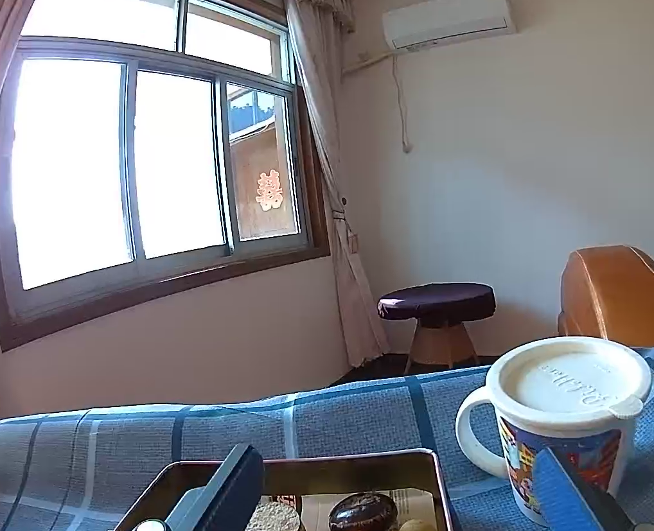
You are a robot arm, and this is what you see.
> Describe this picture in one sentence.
A lidded white mug and a tray with a few items sit on a blue checked cloth, with gripper fingers at the bottom edge and a window, a curtain and a round stool in the room behind.
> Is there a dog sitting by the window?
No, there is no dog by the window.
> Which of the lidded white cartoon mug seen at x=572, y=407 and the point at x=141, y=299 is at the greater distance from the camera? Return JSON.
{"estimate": "point at x=141, y=299"}
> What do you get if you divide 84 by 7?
It is 12.
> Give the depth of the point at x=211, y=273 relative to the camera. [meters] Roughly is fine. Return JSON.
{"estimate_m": 1.7}
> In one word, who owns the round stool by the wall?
Unknown
